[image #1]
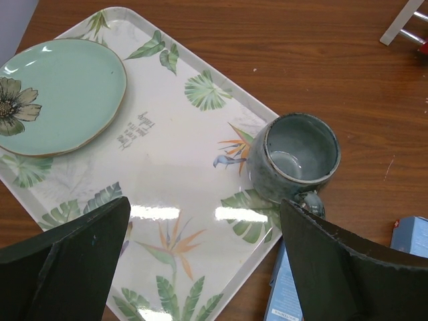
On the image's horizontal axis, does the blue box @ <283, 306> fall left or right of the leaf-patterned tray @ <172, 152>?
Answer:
Right
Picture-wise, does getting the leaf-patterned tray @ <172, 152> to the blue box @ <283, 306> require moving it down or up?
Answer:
Down
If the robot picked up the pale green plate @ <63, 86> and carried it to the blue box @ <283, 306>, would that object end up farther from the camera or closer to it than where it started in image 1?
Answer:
Closer
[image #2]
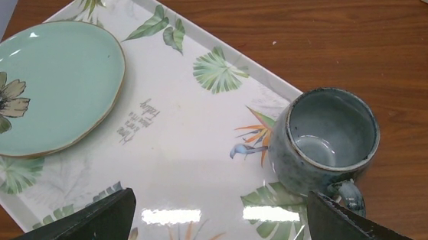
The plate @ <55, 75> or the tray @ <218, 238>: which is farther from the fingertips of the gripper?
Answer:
The plate
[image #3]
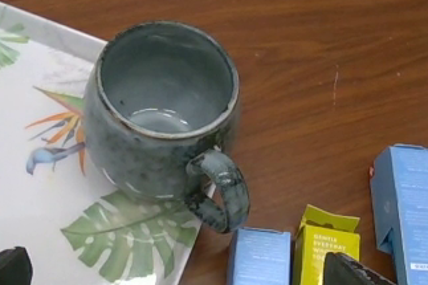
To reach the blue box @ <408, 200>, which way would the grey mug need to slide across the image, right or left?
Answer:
Right
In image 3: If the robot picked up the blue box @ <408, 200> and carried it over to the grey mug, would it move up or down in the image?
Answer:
Up
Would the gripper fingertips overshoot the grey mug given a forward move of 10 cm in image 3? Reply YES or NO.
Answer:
NO
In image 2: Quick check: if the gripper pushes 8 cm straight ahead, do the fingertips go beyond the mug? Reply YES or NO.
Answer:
NO
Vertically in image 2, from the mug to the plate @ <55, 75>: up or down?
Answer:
Up
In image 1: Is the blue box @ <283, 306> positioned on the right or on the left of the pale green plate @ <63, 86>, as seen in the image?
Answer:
Right
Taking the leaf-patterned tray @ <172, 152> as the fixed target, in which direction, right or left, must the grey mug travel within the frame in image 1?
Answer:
Left
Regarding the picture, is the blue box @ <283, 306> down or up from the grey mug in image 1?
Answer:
Down
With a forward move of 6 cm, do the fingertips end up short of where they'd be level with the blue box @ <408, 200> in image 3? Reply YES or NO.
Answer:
YES
